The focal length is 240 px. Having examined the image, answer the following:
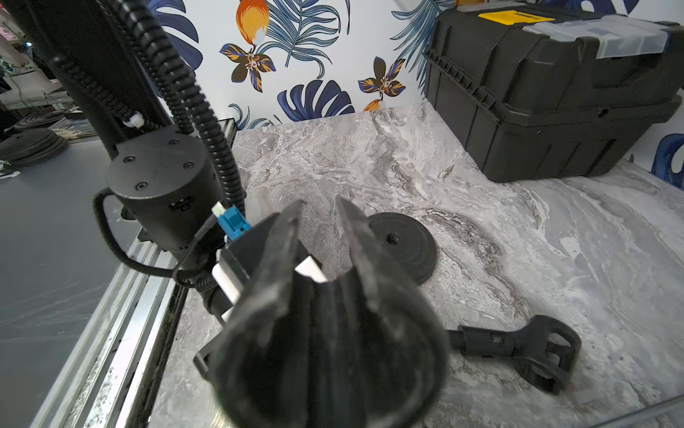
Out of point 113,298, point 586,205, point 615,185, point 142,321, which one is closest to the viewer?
point 142,321

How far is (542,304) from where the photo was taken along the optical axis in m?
0.255

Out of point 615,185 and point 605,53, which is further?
point 615,185

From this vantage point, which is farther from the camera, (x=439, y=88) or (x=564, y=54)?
(x=439, y=88)

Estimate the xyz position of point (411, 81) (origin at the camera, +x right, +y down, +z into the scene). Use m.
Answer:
(0.228, -0.340, 0.680)

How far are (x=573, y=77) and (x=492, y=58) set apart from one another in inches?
4.36

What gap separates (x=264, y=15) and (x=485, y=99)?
49.0 centimetres

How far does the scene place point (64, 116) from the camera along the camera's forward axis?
0.746 meters

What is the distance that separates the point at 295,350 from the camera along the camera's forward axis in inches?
2.40

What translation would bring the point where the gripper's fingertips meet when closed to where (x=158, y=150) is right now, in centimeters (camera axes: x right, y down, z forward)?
(-11.6, -8.8, 6.5)

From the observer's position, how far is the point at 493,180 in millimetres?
394

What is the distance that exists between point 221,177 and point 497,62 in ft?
1.391

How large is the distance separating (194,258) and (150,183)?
0.182 feet

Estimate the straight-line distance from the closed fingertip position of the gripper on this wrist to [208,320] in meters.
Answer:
0.235

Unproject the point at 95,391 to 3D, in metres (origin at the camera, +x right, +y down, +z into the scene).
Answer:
(-0.228, 0.164, 0.231)

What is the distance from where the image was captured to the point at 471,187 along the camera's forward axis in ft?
1.289

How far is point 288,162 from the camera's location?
49.5 centimetres

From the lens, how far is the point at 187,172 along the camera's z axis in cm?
15.1

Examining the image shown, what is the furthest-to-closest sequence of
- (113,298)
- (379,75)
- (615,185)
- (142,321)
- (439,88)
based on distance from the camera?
(379,75)
(439,88)
(615,185)
(113,298)
(142,321)

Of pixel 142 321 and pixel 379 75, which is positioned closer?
pixel 142 321

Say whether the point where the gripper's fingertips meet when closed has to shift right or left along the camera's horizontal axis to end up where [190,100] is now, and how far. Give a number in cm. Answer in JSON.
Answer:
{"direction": "left", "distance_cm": 6.1}

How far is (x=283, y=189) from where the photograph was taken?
43.3 cm

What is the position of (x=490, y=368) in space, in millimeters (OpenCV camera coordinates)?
(146, 136, 219)

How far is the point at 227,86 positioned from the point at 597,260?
2.469ft

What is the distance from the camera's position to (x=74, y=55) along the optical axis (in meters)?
0.140

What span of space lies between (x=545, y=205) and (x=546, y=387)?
9.85 inches

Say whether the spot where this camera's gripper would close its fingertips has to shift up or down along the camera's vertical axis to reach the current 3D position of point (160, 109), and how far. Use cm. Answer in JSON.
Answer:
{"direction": "up", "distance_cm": 12.0}
